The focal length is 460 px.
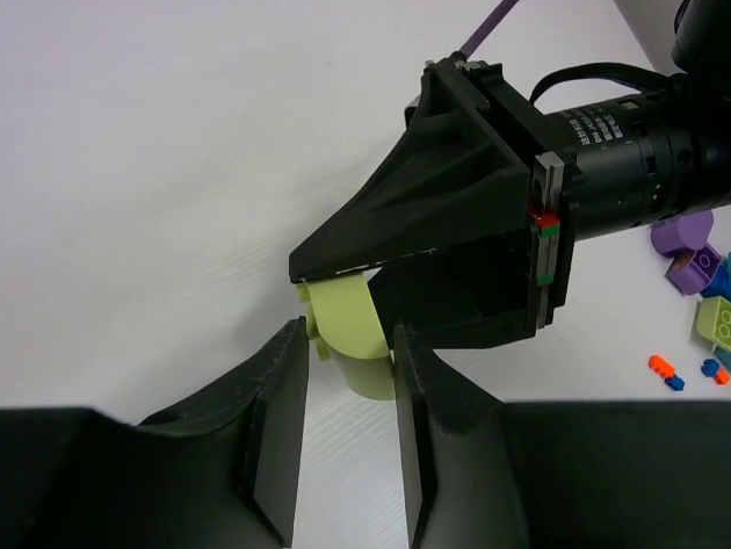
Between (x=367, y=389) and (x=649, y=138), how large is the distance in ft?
0.47

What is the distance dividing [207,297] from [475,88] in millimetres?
232

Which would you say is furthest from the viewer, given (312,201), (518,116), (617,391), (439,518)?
(617,391)

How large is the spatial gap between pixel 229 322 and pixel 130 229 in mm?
95

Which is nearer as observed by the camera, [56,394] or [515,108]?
[515,108]

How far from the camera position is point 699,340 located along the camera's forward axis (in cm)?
45.6

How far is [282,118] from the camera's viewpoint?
37.6 cm

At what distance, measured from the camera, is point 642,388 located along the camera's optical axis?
421mm

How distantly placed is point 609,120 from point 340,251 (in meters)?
0.12

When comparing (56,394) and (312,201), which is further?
(312,201)

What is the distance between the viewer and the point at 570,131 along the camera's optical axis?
0.17 metres

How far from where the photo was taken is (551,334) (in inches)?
15.93

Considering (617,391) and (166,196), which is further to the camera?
(617,391)

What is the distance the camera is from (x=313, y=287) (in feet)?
0.49

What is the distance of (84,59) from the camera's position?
0.34 metres

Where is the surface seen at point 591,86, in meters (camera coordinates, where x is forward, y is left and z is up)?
(0.496, -0.250, 0.208)

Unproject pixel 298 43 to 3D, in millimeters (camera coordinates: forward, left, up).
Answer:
(398, 58, 202)

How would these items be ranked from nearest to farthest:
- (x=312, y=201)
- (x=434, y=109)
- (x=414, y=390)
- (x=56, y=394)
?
(x=414, y=390) < (x=434, y=109) < (x=56, y=394) < (x=312, y=201)

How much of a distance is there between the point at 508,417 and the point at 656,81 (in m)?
0.21

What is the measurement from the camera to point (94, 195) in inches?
12.60

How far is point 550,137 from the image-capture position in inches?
6.14

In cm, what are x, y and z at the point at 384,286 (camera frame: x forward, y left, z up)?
(18.8, -0.8, -0.5)

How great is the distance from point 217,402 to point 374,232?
8.4cm
